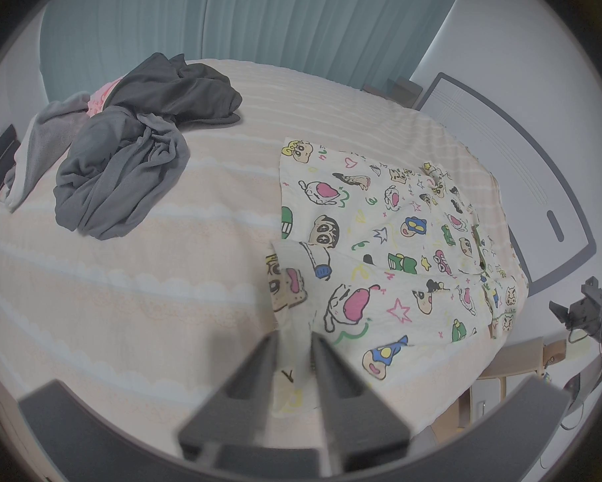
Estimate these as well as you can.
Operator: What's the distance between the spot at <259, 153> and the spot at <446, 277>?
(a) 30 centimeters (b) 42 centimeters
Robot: a
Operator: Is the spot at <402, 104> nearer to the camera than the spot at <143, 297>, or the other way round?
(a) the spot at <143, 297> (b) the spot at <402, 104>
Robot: a
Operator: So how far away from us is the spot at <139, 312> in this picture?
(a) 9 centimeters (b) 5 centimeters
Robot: a
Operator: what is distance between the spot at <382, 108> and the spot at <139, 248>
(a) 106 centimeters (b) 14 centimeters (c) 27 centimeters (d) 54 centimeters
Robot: a
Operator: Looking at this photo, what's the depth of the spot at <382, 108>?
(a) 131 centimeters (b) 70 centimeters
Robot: b
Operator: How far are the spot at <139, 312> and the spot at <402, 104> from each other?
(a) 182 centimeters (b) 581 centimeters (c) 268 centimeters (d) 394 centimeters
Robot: a
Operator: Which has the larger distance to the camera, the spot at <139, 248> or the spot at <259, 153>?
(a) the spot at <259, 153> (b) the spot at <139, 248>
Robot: a
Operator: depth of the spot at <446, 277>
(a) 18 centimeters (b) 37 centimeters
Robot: a
